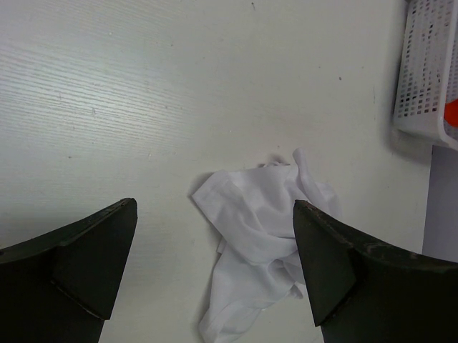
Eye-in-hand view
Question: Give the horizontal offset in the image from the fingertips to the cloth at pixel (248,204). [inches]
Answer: 1.3 inches to the right

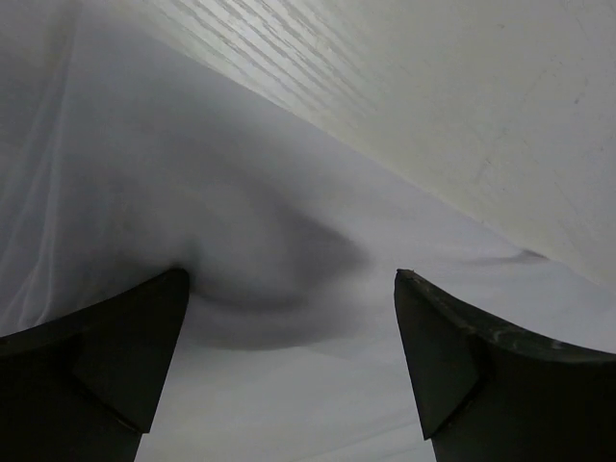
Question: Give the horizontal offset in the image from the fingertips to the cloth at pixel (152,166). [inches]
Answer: 1.8 inches to the left

